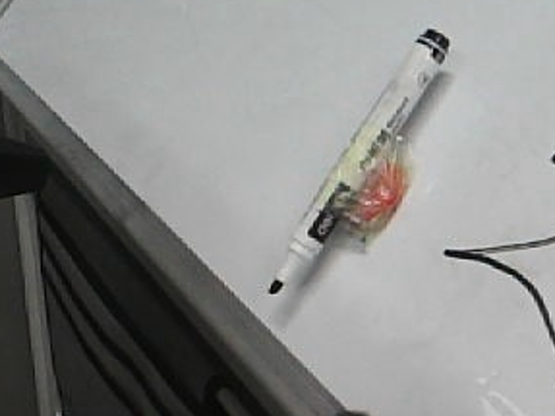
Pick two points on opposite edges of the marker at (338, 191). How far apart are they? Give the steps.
Physical size ~ 14.0 cm
Edge pixels: (272, 292), (442, 33)
Apparent size = sqrt((442 - 272)**2 + (292 - 33)**2) = 310 px
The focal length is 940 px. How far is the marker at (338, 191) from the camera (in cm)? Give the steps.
Distance = focal length * physical size / apparent size = 940 * 14.0 / 310 = 42.5 cm
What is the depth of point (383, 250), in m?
0.416
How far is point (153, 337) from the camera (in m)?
0.625
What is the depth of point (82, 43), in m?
0.721
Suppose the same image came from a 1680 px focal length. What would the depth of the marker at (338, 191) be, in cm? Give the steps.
Distance = focal length * physical size / apparent size = 1680 * 14.0 / 310 = 75.9 cm
